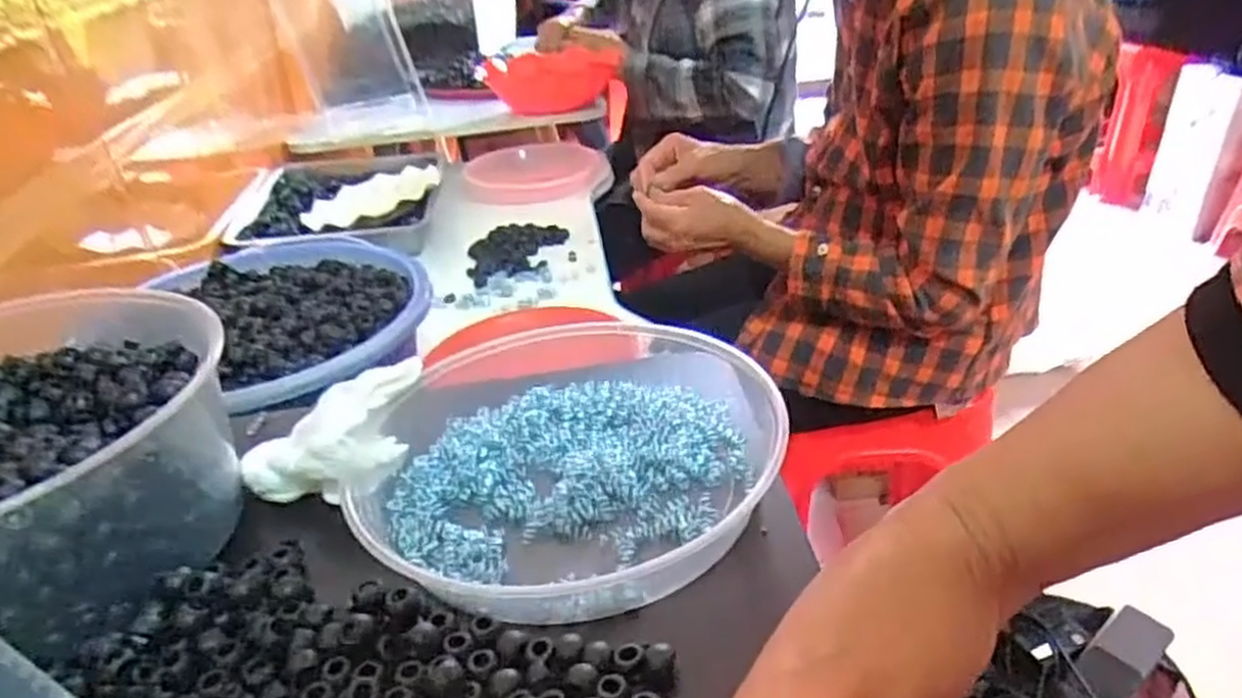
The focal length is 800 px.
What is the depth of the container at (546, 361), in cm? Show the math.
Edges: (342, 490), (769, 490)
Physical size ~ 23.5 cm
Size in the image = 769 - 342 = 427 px
Depth = focal length * physical size / size in the image = 800 * 23.5 / 427 = 44.0 cm
